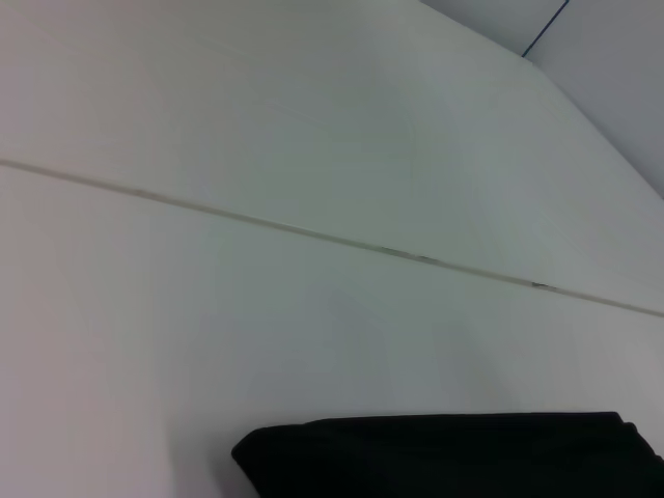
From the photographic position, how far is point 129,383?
0.681ft

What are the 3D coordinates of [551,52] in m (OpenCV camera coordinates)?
(0.360, -0.319, 1.016)

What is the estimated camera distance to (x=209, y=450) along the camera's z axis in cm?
20.5

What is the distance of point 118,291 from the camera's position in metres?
0.233

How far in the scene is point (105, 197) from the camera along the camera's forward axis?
0.265m

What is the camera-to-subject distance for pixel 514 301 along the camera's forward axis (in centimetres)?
39.7

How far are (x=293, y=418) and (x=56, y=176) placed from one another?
13.6cm

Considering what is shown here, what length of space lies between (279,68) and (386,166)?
0.108 meters

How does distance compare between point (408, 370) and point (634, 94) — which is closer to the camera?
point (408, 370)

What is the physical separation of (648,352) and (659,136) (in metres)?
0.516

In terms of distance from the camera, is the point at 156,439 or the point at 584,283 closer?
the point at 156,439

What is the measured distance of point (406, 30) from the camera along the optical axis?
749mm

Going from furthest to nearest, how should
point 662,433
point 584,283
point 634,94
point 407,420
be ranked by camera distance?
point 634,94
point 584,283
point 662,433
point 407,420

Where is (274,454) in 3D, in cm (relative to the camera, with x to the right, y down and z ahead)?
(-1.6, 6.6, 20.6)

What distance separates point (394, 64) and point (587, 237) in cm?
24.4

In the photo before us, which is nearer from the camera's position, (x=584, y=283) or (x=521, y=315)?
(x=521, y=315)

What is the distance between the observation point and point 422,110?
57.0 cm

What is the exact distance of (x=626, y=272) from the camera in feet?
1.803

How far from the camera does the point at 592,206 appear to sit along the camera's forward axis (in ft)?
2.083

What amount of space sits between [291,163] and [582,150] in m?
0.540

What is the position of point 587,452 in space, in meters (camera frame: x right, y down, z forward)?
(0.127, 0.098, 0.310)

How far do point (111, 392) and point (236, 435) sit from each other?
0.143ft

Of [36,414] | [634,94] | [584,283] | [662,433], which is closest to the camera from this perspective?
[36,414]
